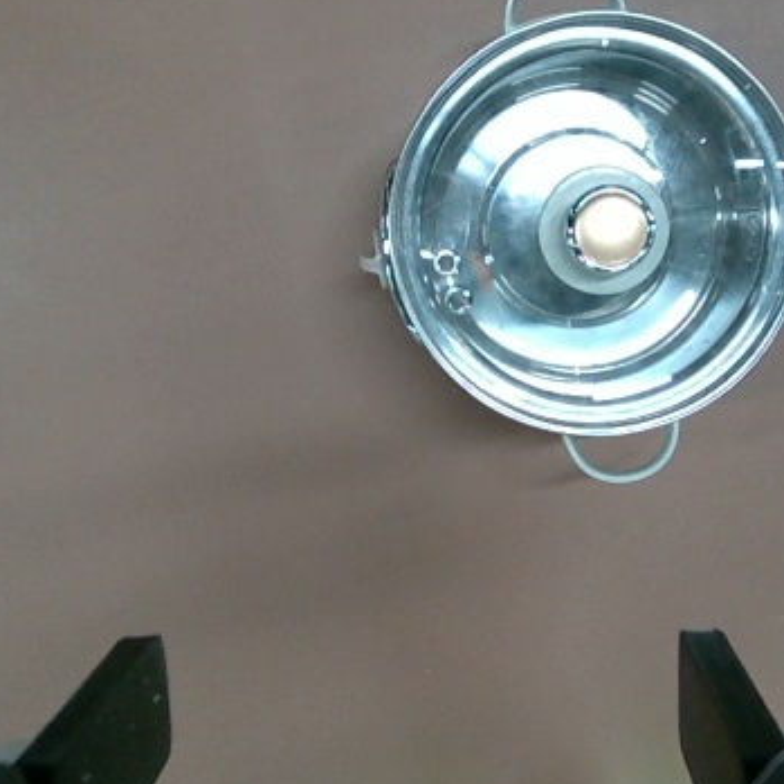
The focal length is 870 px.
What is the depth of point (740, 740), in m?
0.11
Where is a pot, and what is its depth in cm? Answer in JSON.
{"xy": [594, 236], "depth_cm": 45.2}
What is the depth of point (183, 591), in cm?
66.1
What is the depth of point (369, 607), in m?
0.66
